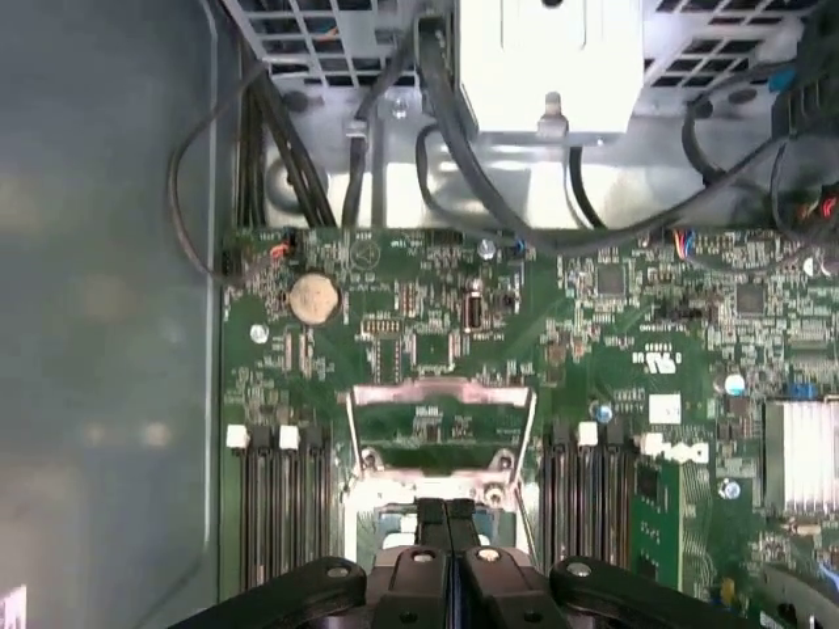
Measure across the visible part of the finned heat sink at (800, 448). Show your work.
True size ≈ 4.6 cm
Endpoints: (800, 401), (800, 514)
Size in the image = 514 − 401 = 113 px
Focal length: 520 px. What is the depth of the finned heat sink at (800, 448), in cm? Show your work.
Distance from the camera = focal length × true size / size in the image = 520 × 4.6 / 113 = 21.2 cm
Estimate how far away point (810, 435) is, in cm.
20.3
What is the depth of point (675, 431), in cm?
21.3
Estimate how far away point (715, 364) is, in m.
0.214
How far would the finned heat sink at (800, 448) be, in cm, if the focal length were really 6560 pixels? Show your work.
Distance from the camera = focal length × true size / size in the image = 6560 × 4.6 / 113 = 267.0 cm
